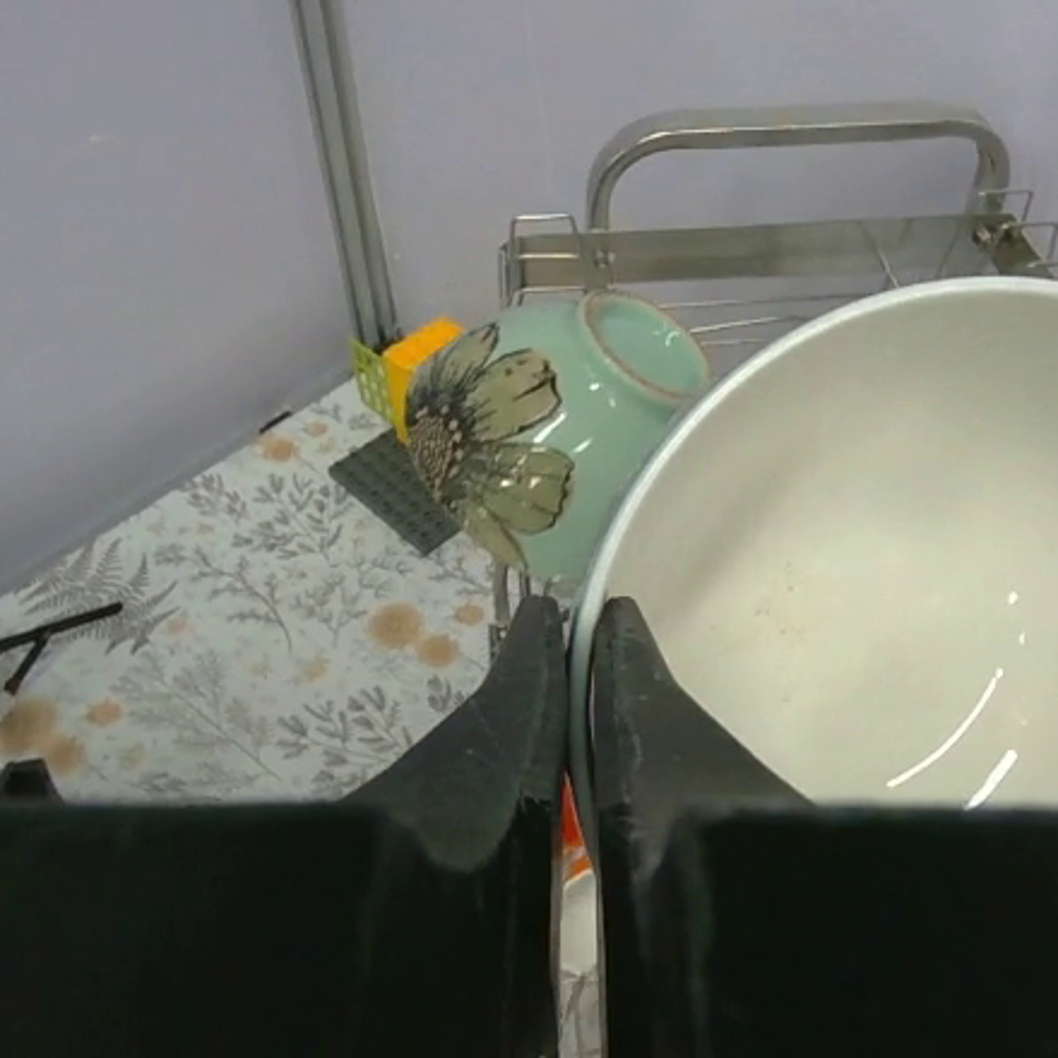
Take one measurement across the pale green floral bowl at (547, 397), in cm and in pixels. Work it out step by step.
True size: about 9.3 cm
Opposite edges: (465, 528), (617, 294)
Size in the image = sqrt((617 - 465)^2 + (528 - 294)^2) = 279 px
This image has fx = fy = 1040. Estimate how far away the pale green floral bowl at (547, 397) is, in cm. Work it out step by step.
Depth = focal length * true size / size in the image = 1040 * 9.3 / 279 = 34.7 cm
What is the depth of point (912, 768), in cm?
17.0
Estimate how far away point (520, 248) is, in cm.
46.0
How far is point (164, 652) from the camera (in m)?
0.760
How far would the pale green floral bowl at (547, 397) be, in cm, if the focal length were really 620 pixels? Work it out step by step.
Depth = focal length * true size / size in the image = 620 * 9.3 / 279 = 20.7 cm
